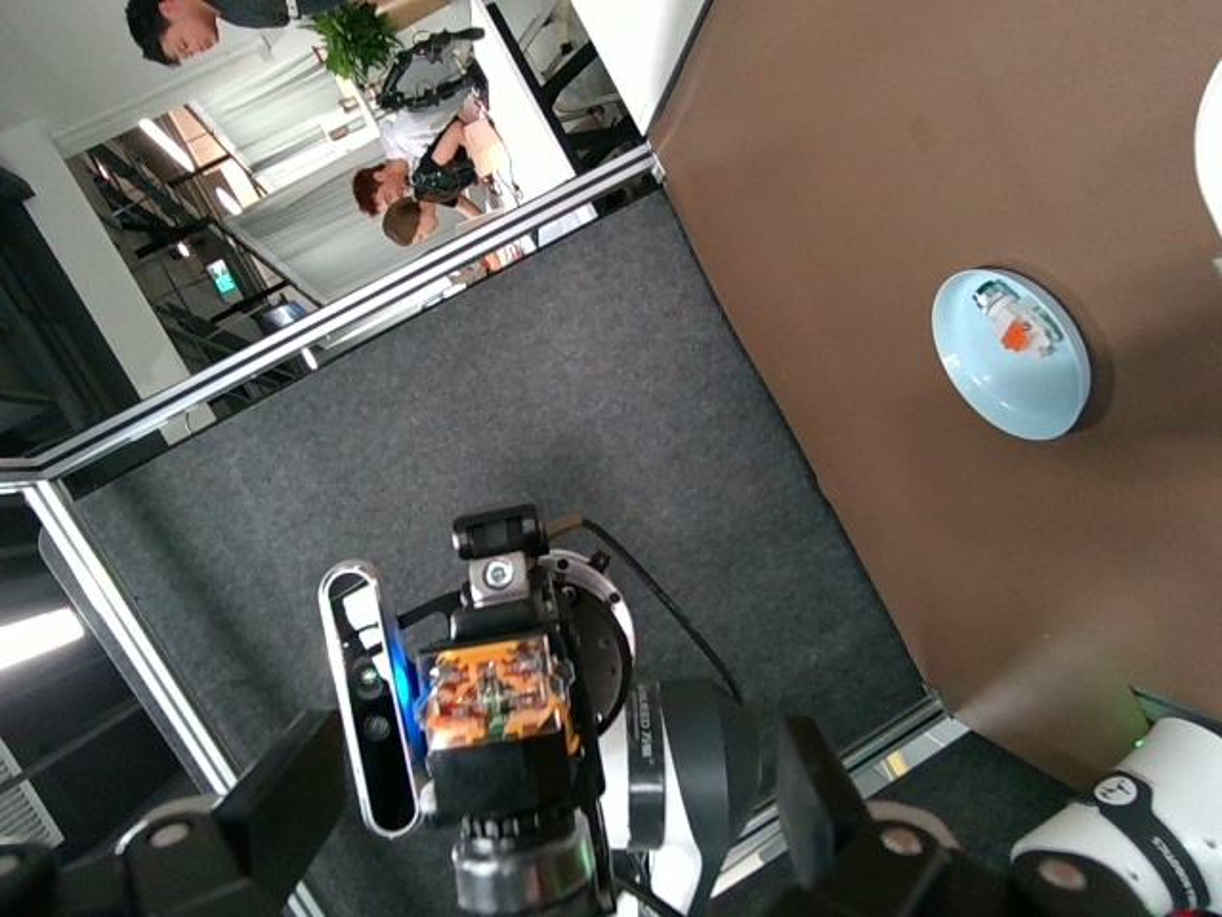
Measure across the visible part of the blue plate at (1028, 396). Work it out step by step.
Real size: about 18.0 cm
Edges: (960, 273), (1065, 431)
Size in pixels = sqrt((1065 - 960)^2 + (431 - 273)^2) = 190 px
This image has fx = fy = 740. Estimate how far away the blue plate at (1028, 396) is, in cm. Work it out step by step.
Depth = focal length * real size / size in pixels = 740 * 18.0 / 190 = 70.1 cm
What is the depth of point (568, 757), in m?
0.284
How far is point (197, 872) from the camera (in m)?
0.098
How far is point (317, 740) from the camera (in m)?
0.137
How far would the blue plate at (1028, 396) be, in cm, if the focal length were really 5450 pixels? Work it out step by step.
Depth = focal length * real size / size in pixels = 5450 * 18.0 / 190 = 516.3 cm
